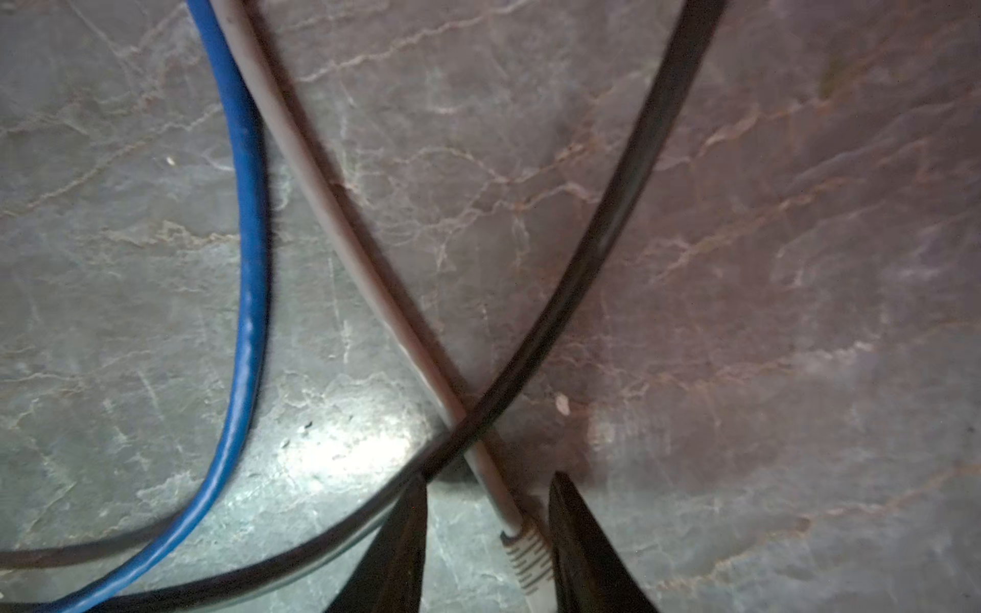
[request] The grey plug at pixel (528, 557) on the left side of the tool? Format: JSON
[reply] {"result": false}
